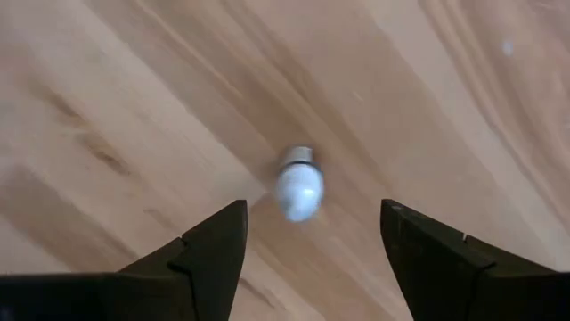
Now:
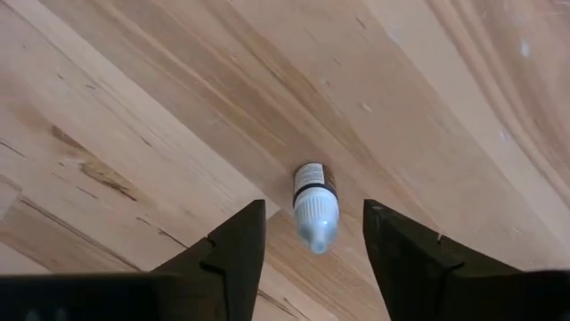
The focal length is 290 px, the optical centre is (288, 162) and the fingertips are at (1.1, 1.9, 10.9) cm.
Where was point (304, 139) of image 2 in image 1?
[294, 122]
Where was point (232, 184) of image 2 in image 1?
[222, 163]
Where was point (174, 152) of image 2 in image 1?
[168, 128]
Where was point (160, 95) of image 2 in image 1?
[161, 72]
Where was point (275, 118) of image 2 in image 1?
[268, 100]
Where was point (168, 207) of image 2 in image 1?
[157, 182]
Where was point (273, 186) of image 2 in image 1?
[262, 168]
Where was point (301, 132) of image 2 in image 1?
[292, 115]
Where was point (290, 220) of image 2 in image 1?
[276, 204]
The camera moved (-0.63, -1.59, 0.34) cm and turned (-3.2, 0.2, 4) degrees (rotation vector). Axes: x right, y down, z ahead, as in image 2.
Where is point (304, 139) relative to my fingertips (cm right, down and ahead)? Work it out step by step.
In image 1: (294, 122)
Lens distortion: small
Without the rotation = (294, 122) rotated by (3.2, -0.2, -4) degrees = (290, 105)
Parallax in y = 105 - 139 = -34 px
Pixels from centre = 105 - 162 = -57 px
Depth = (focal length * move down - pixels from centre * move ahead) / parallax = (290 * (-1.59) - (-57) * 0.34) / (-34) = (-461.1 - (-19.38)) / (-34) = -441.72 / (-34) = 13.0 cm
Right of the camera = (x - centre x) * depth / focal length = (304 - 288) * 13.0 / 290 = 0.7 cm
Down from the camera = (y - centre y) * depth / focal length = (139 - 162) * 13.0 / 290 = -1.0 cm
Offset = (right, down, depth) - fingertips = (0.7, -1.0, 13.0) - (1.1, 1.9, 10.9) = (-0.4, -2.9, 2.1) cm
If I closed now, would that point be between the fingertips? no
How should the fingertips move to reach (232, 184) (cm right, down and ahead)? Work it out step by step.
In image 1: (222, 163)
Lens distortion: small
Without the rotation = (222, 163) rotated by (3.2, -0.2, -4) degrees = (221, 151)
Parallax in y = 151 - 184 = -33 px
Pixels from centre = 151 - 162 = -11 px
Depth = (focal length * move down - pixels from centre * move ahead) / parallax = (290 * (-1.59) - (-11) * 0.34) / (-33) = (-461.1 - (-3.74)) / (-33) = -457.36 / (-33) = 13.9 cm
Right of the camera = (x - centre x) * depth / focal length = (232 - 288) * 13.9 / 290 = -2.7 cm
Down from the camera = (y - centre y) * depth / focal length = (184 - 162) * 13.9 / 290 = 1.1 cm
Offset = (right, down, depth) - fingertips = (-2.7, 1.1, 13.9) - (1.1, 1.9, 10.9) = (-3.8, -0.8, 3.0) cm
If I closed now, would that point be between the fingertips? no
